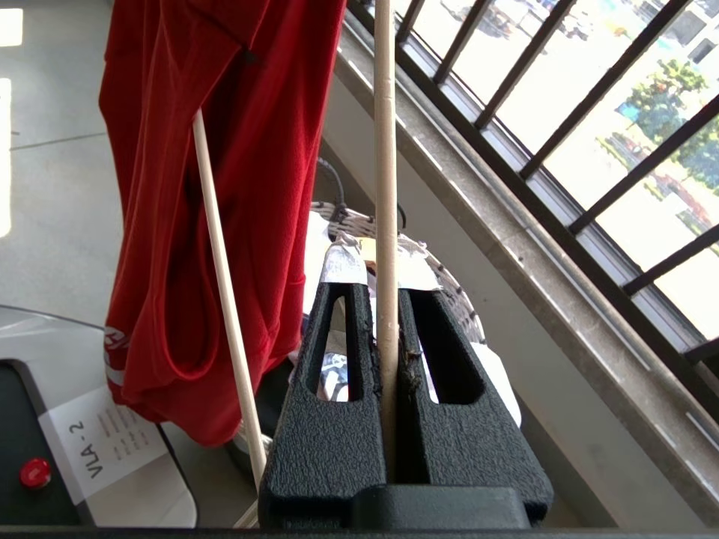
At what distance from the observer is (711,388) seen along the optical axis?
733 millimetres

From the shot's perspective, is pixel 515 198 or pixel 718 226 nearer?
pixel 718 226

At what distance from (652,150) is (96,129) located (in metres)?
1.08

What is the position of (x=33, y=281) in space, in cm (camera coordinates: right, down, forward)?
(-56.8, 2.1, 80.6)

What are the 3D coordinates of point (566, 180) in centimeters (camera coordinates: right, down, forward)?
(35.5, -15.1, 84.3)

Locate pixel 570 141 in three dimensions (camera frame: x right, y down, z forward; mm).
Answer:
(346, -210, 807)

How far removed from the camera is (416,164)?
932 millimetres

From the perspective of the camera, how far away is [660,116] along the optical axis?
2.297 ft

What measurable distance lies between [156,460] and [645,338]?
2.408 feet

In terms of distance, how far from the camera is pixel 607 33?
0.72 meters

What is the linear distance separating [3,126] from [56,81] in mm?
189

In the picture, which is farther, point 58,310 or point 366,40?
point 366,40

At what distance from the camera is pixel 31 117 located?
39.65 inches

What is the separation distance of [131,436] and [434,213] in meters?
0.66

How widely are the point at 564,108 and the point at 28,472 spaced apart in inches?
34.70

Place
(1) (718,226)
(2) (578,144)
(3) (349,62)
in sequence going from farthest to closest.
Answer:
1. (3) (349,62)
2. (2) (578,144)
3. (1) (718,226)

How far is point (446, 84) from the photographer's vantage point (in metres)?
0.94

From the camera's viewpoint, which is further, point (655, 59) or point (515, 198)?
point (515, 198)

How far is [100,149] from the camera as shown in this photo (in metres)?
1.02

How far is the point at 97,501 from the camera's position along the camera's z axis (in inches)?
18.34

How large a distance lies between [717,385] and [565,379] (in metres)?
0.21

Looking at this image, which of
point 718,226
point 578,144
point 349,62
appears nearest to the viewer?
point 718,226

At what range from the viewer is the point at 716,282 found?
74.2cm
